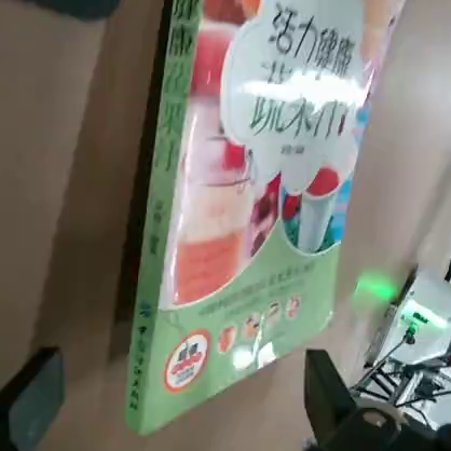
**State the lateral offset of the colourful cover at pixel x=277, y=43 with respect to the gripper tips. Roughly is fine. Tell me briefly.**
My estimate is 4 centimetres to the right.

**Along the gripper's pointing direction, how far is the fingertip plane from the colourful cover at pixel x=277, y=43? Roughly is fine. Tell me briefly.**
Around 3 centimetres to go.

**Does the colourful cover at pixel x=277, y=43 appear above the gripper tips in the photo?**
Yes.

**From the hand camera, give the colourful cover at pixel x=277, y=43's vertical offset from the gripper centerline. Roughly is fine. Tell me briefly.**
12 centimetres up.

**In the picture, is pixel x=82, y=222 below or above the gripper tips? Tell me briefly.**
In the picture, pixel x=82, y=222 is above the gripper tips.

